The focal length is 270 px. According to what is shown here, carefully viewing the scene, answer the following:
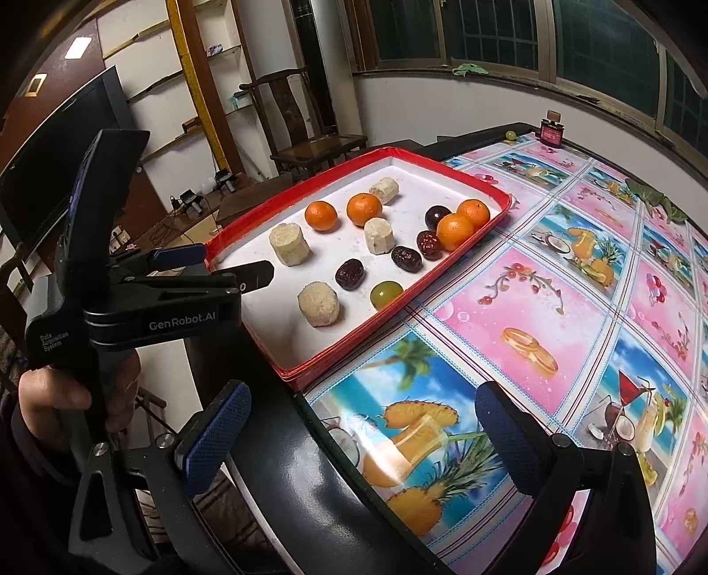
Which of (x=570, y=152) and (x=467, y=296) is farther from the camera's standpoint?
(x=570, y=152)

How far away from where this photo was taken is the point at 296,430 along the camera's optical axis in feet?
0.54

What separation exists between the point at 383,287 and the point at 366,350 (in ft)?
0.16

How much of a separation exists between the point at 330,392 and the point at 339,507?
81 millimetres

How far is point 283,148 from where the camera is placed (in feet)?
4.89

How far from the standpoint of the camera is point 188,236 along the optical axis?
53.84 inches

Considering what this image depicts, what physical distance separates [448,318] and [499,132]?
1.897 ft

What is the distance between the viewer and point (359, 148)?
1406 millimetres

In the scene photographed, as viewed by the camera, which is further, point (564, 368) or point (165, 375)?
point (165, 375)

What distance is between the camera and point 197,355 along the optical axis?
0.22 m

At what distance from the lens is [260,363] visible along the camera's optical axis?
20.1 centimetres

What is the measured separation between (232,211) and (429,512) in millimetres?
1222

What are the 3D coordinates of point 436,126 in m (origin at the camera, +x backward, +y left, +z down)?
(-1.423, -0.477, -1.139)

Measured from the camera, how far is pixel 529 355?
17.6 cm

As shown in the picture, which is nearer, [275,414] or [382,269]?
[275,414]

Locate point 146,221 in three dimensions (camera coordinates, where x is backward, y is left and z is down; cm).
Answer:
(-143.9, 155.6, -59.6)

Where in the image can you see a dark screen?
[58,155]

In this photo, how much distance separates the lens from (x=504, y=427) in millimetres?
78
